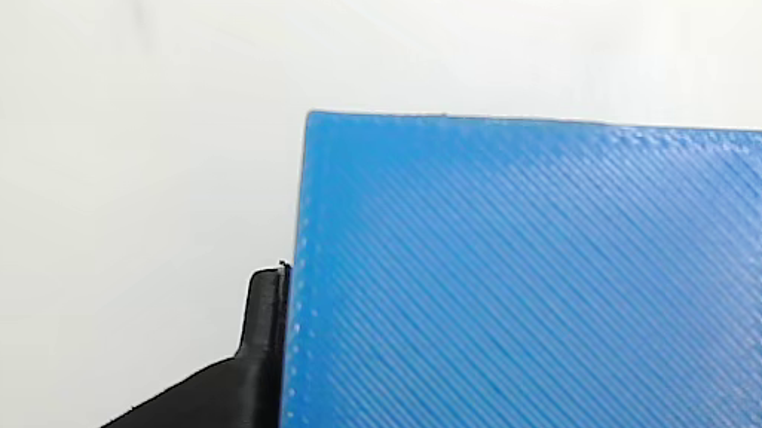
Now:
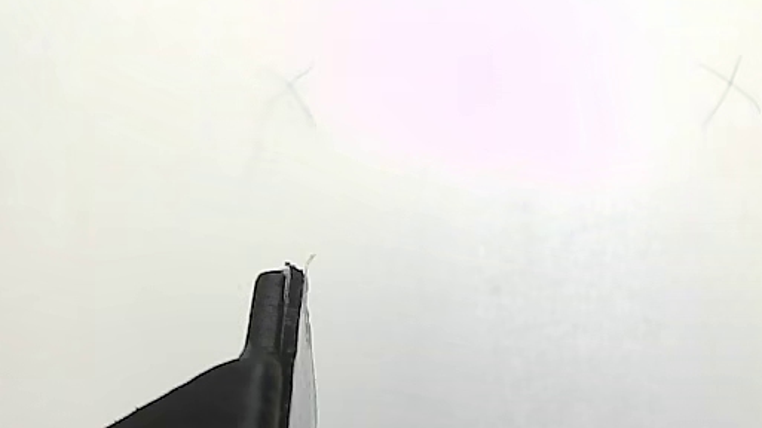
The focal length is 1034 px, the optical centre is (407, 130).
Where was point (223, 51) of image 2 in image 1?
out of view
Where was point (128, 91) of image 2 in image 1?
out of view
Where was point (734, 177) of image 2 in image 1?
out of view
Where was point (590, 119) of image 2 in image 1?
out of view
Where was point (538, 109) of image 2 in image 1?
out of view
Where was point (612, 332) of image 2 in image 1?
out of view
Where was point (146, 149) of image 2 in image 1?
out of view
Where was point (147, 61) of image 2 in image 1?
out of view
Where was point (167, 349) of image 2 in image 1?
out of view
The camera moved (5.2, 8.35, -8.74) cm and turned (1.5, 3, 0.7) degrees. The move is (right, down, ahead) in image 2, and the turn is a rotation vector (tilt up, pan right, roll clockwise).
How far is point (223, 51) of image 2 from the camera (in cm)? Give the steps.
Same point in image 1: out of view, so can't triangulate
Depth by eye ≈ 23.4 cm
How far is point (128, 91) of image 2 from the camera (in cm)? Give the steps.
Same point in image 1: out of view, so can't triangulate
Depth by eye ≈ 22.9 cm
